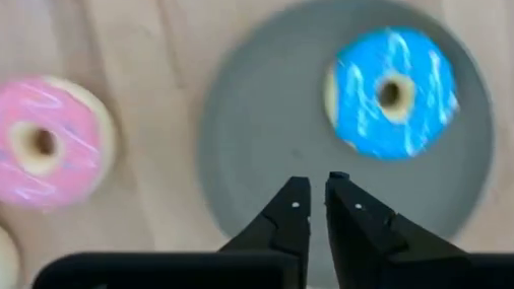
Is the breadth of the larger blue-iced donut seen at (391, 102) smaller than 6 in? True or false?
True
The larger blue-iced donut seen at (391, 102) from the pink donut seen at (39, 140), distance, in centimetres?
23.4
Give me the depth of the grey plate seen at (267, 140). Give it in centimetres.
23.4
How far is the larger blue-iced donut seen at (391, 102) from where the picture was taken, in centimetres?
22.3
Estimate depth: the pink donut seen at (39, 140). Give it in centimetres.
21.0
